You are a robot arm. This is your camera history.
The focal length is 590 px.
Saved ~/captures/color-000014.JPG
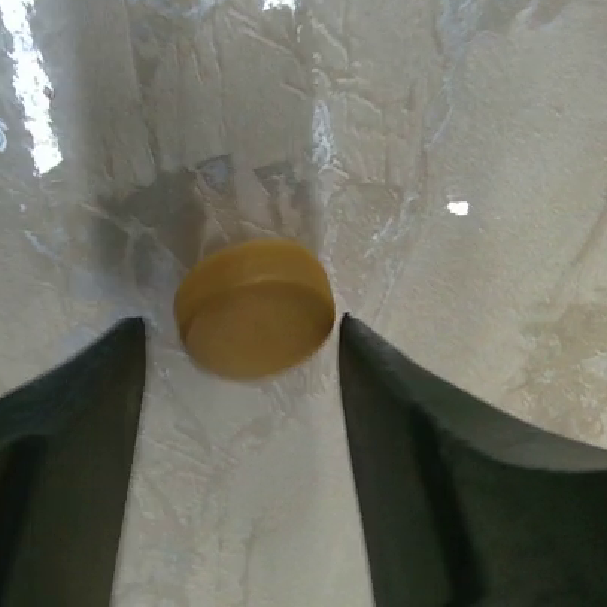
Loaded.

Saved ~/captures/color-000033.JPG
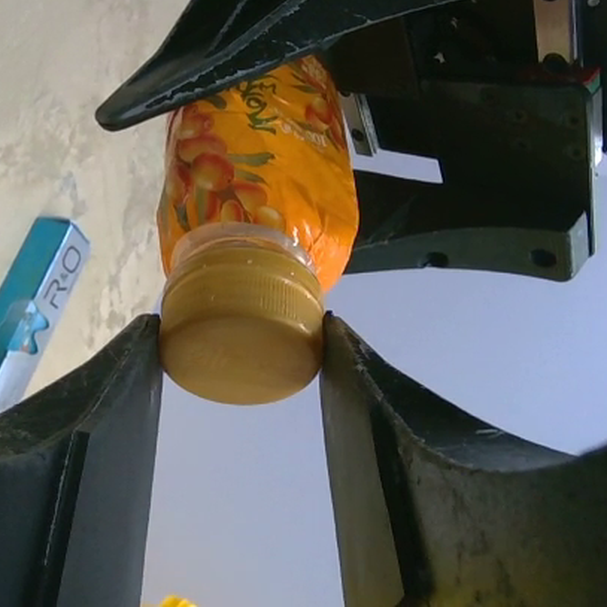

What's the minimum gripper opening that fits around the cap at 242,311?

I'd put it at 0.037 metres.

